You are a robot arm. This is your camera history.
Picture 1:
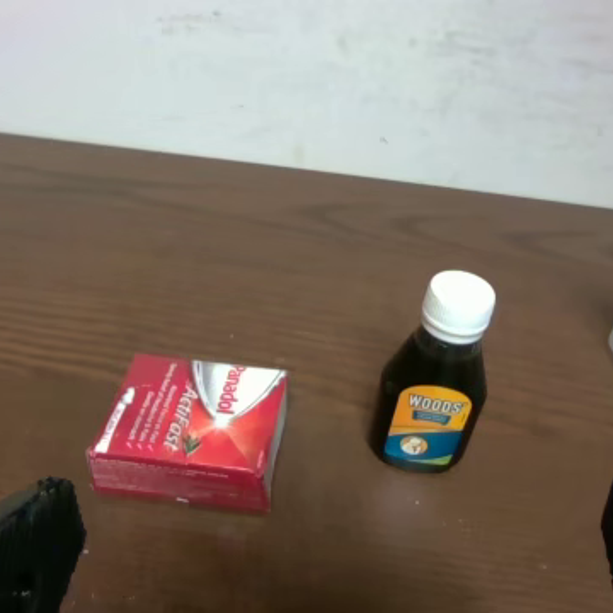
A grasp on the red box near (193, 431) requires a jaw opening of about 8 centimeters.
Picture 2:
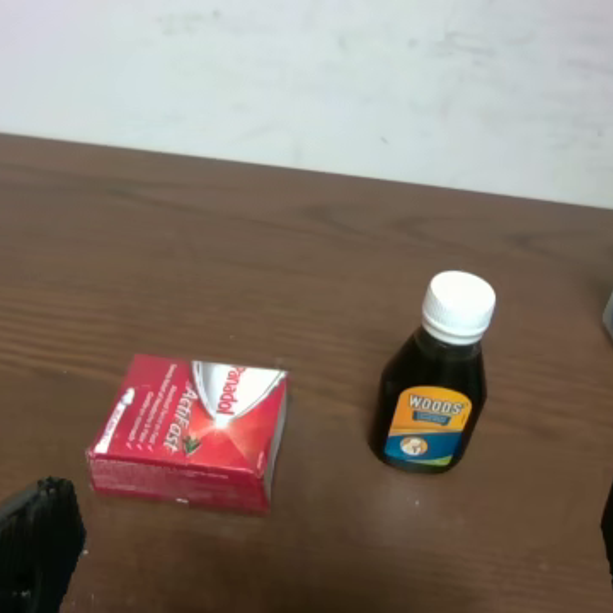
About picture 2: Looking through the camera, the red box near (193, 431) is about 27 centimeters away.
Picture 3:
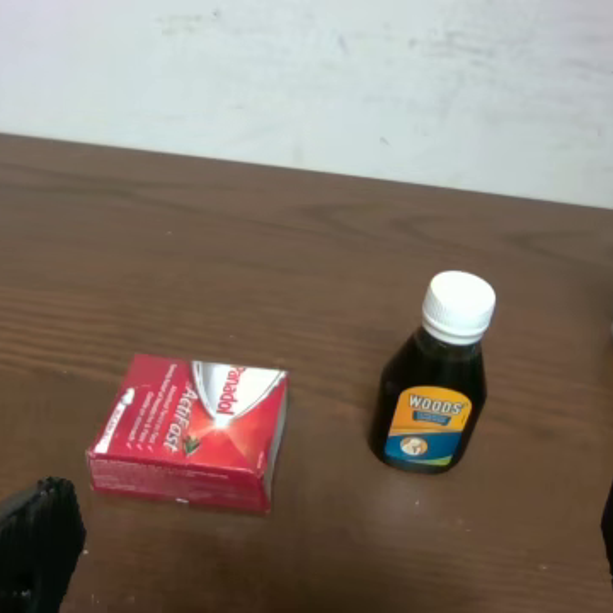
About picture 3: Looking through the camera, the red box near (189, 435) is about 26 centimeters away.
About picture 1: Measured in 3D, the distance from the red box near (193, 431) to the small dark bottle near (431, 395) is 12 centimeters.
